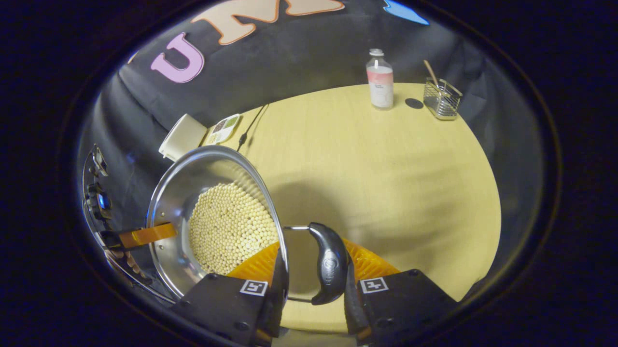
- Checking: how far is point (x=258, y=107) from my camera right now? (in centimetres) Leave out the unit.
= 52.9
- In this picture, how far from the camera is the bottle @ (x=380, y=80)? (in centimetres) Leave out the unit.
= 25.3
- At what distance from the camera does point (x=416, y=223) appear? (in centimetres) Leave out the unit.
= 20.8
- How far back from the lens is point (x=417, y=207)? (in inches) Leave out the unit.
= 8.6
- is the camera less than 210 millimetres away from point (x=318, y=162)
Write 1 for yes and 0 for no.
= 0
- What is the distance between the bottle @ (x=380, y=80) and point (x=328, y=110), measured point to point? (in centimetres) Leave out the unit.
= 18.2
